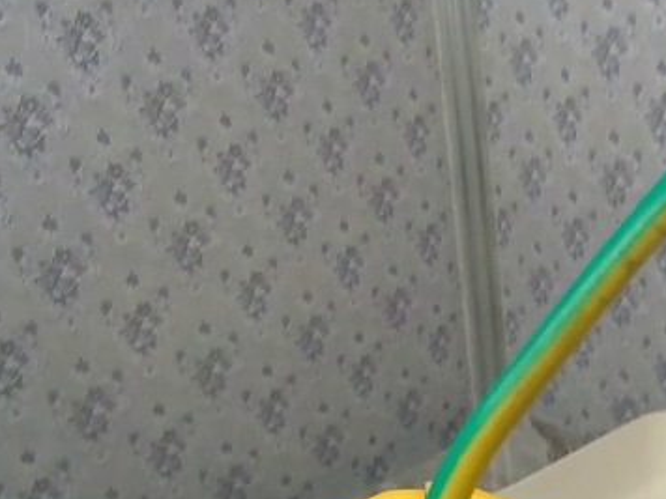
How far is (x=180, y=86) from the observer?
0.690m

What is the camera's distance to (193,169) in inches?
27.84

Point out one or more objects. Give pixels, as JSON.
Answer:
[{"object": "green-yellow cable", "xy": [599, 283]}]

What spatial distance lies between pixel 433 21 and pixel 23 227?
48.6 centimetres

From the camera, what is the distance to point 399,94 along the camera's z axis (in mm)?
822

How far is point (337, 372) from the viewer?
0.821 metres

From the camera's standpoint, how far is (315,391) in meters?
0.809

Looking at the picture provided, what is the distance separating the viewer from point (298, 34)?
2.452ft

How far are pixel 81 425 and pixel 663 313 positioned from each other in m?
0.562

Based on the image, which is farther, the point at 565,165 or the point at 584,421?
the point at 584,421

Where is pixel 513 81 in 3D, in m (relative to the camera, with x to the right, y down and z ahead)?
(0.203, -0.189, 0.804)

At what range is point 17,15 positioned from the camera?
61.5 cm

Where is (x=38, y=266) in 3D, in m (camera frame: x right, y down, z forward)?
(-0.246, 0.014, 0.645)

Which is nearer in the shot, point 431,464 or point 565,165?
point 565,165

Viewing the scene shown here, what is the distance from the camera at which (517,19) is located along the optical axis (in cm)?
77.8

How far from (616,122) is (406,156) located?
0.787 feet

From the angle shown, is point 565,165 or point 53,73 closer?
point 53,73

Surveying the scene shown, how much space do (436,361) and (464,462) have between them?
854 mm
